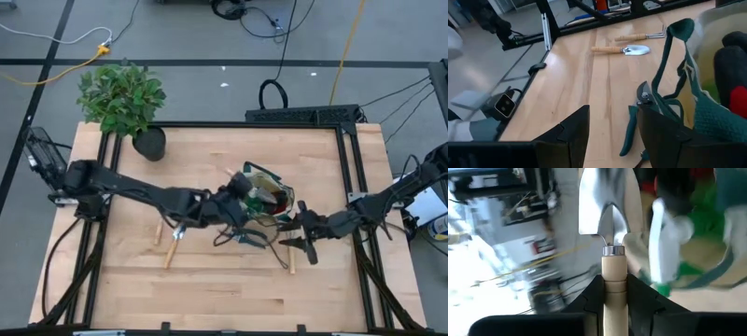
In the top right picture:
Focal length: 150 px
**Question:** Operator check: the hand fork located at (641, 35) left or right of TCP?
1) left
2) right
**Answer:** 2) right

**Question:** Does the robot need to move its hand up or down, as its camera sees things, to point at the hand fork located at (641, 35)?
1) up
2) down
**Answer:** 1) up

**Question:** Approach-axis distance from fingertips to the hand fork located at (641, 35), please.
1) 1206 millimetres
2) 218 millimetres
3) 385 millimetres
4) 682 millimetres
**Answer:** 3) 385 millimetres

